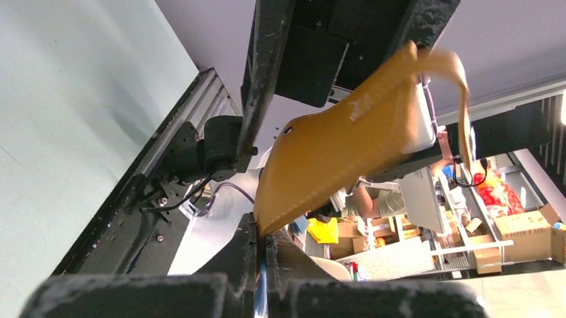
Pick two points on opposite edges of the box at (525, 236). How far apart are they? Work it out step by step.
Physical size ≈ 54.4 cm
Opposite edges: (521, 213), (529, 260)
Size in the image = √((529 - 521)² + (260 - 213)²) = 48 px
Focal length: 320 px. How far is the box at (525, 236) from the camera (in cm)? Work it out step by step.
Distance = focal length × physical size / size in the image = 320 × 54.4 / 48 = 362.7 cm
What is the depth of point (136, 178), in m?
0.462
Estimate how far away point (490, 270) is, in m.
3.786
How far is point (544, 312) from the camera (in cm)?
350.6
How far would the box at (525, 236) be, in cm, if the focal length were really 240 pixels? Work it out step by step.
Distance = focal length × physical size / size in the image = 240 × 54.4 / 48 = 272.0 cm
